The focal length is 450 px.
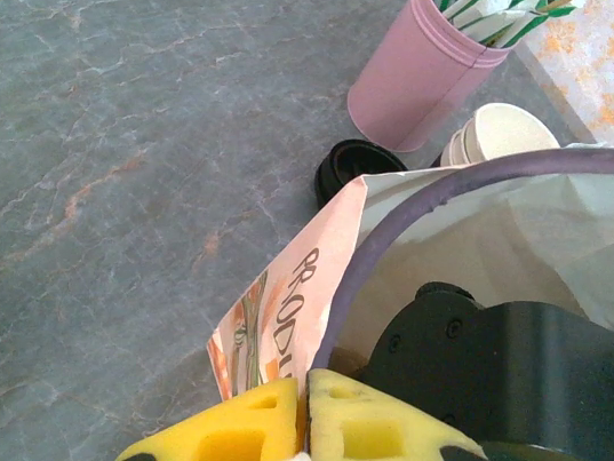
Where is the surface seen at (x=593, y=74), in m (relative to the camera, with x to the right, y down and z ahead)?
(0.428, -0.232, 0.667)

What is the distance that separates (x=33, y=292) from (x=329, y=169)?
0.251 m

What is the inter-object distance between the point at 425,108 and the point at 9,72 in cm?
37.7

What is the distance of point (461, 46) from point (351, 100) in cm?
15.0

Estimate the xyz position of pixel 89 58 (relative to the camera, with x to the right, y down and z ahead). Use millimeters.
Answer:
(-203, -160, 415)

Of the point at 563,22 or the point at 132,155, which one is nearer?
the point at 132,155

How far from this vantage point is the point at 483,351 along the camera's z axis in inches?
4.59

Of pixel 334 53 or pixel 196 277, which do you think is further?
pixel 334 53

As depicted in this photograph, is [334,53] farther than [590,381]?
Yes

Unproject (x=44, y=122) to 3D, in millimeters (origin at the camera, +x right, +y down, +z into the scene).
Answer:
(-221, -90, 374)

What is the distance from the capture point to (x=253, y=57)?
0.488 metres

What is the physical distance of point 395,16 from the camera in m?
0.614

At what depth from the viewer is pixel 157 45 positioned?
45.0 centimetres

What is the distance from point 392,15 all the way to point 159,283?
48.2cm

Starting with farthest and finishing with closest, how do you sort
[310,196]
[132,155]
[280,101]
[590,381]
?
[280,101]
[310,196]
[132,155]
[590,381]

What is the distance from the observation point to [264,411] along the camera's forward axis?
0.073 metres

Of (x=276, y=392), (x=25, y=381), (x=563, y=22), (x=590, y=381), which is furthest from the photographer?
(x=563, y=22)

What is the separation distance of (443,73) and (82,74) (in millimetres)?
326

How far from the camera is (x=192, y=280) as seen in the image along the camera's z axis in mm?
364

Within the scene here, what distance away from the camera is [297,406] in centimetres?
7.7

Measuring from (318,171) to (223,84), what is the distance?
0.141m

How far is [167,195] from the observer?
0.387m

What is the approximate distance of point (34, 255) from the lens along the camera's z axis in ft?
1.082
